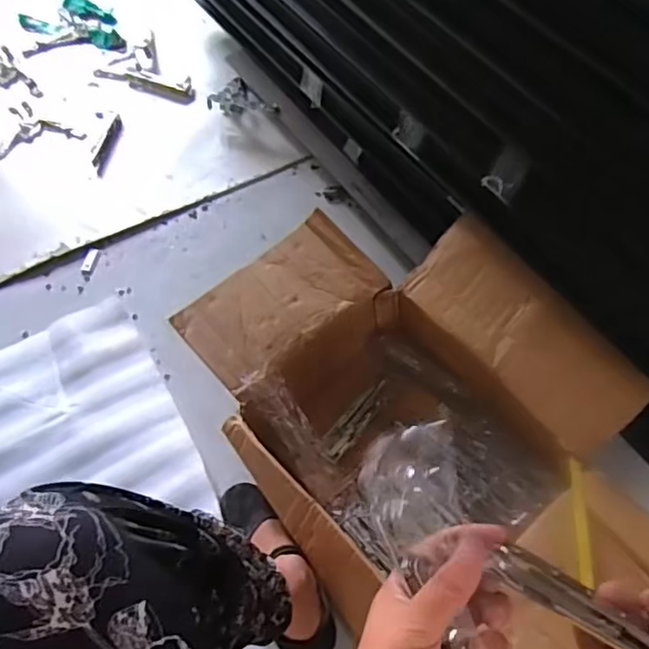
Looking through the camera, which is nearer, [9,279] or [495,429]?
[495,429]

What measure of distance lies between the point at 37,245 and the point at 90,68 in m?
0.46

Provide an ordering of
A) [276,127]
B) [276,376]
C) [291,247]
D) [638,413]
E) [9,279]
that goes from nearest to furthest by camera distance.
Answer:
[638,413] → [276,376] → [291,247] → [9,279] → [276,127]

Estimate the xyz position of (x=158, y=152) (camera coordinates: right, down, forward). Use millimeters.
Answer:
(-312, -324, 1236)

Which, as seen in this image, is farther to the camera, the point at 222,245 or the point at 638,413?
the point at 222,245

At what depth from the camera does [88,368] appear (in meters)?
0.99

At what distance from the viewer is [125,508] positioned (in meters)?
0.41

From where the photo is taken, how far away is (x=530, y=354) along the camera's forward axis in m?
0.75

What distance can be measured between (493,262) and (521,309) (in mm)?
75

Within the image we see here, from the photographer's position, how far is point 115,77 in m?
1.36

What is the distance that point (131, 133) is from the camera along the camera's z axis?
1.27 meters

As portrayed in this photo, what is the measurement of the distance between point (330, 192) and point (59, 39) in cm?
73.9

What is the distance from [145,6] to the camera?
4.865ft

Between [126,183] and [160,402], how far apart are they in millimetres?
476

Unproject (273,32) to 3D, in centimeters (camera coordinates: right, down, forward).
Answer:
(-8.2, -49.1, 109.9)

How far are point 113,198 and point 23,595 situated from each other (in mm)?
947

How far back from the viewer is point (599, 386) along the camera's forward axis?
70.2 centimetres

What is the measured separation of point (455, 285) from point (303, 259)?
0.21m

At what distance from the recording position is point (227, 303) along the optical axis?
32.65 inches

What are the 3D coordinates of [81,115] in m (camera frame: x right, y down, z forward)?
(-0.473, -0.406, 1.299)

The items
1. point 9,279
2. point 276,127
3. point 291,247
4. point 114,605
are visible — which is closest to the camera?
point 114,605

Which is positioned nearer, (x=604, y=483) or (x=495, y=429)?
(x=604, y=483)

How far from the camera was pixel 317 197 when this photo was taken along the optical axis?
1.16m
